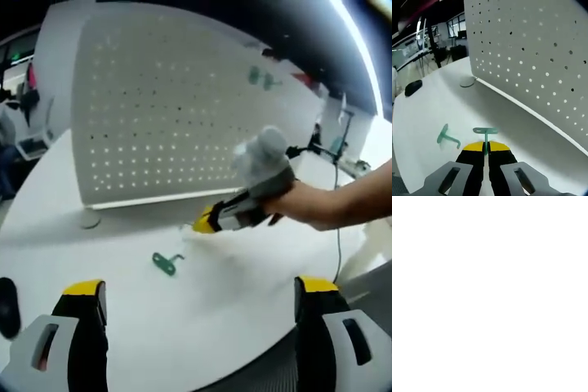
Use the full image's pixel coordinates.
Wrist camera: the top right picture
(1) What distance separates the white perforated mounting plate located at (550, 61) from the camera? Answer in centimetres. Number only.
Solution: 10.0
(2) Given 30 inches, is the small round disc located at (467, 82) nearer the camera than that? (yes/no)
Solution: Yes.
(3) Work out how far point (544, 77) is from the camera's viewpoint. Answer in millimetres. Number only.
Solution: 123
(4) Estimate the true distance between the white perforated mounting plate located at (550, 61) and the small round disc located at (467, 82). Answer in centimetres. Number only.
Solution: 23.6
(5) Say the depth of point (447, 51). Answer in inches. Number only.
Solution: 132.5
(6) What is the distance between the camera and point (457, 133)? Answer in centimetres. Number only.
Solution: 15.2
